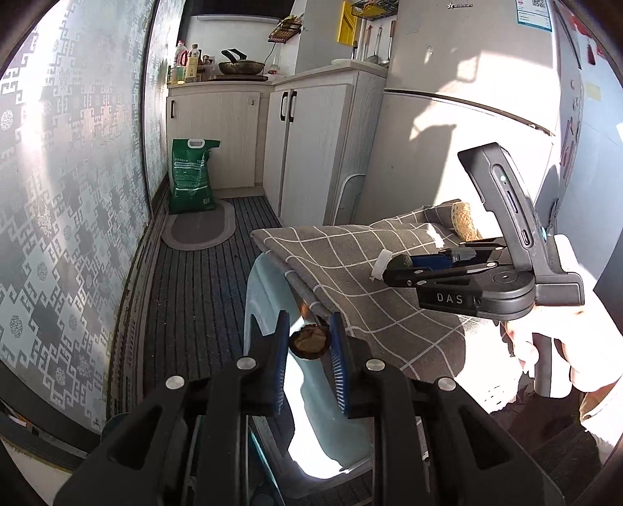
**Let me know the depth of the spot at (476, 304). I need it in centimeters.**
11.2

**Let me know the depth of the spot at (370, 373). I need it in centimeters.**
7.4

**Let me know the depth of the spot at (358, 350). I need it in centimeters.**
9.0

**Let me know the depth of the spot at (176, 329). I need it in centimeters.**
62.6

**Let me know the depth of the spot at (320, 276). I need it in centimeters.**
19.4

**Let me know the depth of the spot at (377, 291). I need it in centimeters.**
22.3

